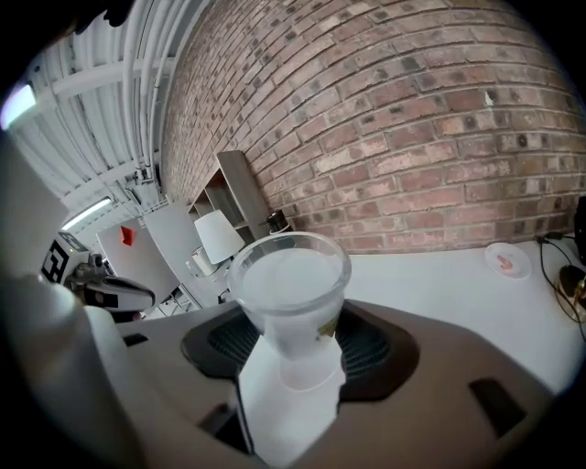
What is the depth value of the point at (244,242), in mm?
About 542 mm.

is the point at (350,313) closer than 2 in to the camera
No.

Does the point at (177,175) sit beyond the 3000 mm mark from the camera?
No.

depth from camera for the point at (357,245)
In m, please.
About 0.484 m.

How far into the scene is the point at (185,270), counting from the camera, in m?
About 1.264 m.

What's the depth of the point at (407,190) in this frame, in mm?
About 308 mm.

